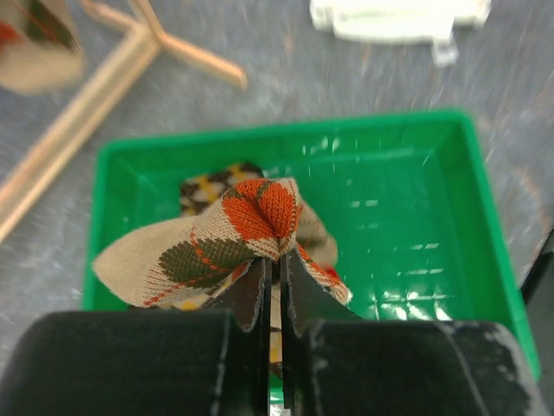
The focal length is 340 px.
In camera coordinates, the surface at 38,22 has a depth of 26.5 cm.
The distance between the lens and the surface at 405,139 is 35.3 cm.
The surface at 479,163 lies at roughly 30.7 cm from the camera.
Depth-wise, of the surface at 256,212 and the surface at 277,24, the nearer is the surface at 256,212.
